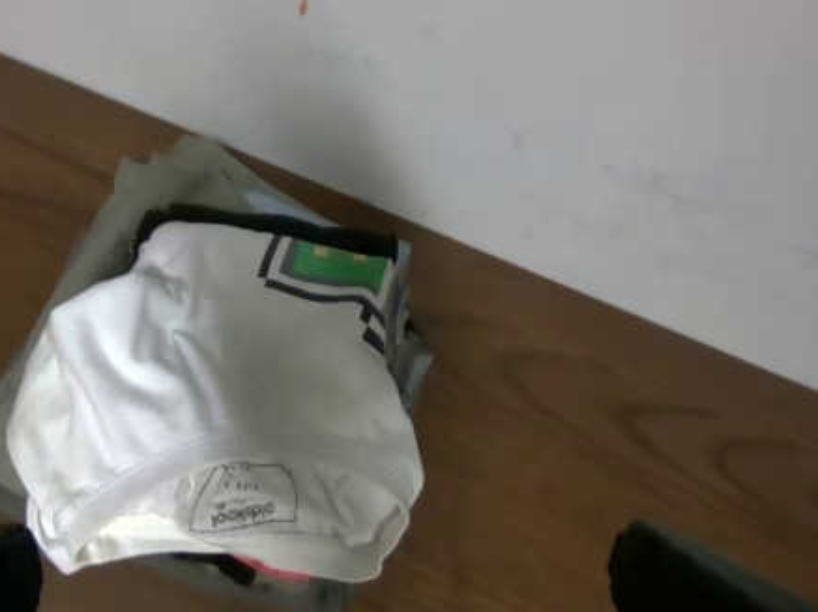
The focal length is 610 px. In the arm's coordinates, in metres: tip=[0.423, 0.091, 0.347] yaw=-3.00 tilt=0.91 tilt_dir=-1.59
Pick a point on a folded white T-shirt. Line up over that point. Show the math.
Folded white T-shirt: pixel (223, 422)
Where the gripper would land: (217, 603)
Gap right in the picture ≈ -0.010 m
Gap up in the picture ≈ 0.089 m
Picture right, in the arm's axes = (cos(yaw), sin(yaw)) = (cos(-3.00), sin(-3.00)) = (-0.990, -0.141)
Picture up, in the arm's axes = (-sin(yaw), cos(yaw)) = (0.141, -0.990)
Move = gap right × picture right + gap up × picture up = -0.010 × (-0.990, -0.141) + 0.089 × (0.141, -0.990) = (0.022, -0.087) m
Goal = tip + move = (0.423, 0.091) + (0.022, -0.087) = (0.445, 0.004) m
Distance to move = √(0.022² + (-0.087)²) = 0.090 m
Lined up before the move (within 0.02 m)? 0.090 ≥ 0.02, so no
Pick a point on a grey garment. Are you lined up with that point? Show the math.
Grey garment: pixel (165, 188)
Where the gripper would land: (217, 603)
Gap right in the picture ≈ -0.066 m
Gap up in the picture ≈ 0.286 m
Picture right, in the arm's axes = (cos(yaw), sin(yaw)) = (cos(-3.00), sin(-3.00)) = (-0.990, -0.141)
Picture up, in the arm's axes = (-sin(yaw), cos(yaw)) = (0.141, -0.990)
Move = gap right × picture right + gap up × picture up = -0.066 × (-0.990, -0.141) + 0.286 × (0.141, -0.990) = (0.106, -0.274) m
Goal = tip + move = (0.423, 0.091) + (0.106, -0.274) = (0.529, -0.183) m
Distance to move = √(0.106² + (-0.274)²) = 0.294 m
Lined up (within 0.02 m)? 0.294 ≥ 0.02, so no
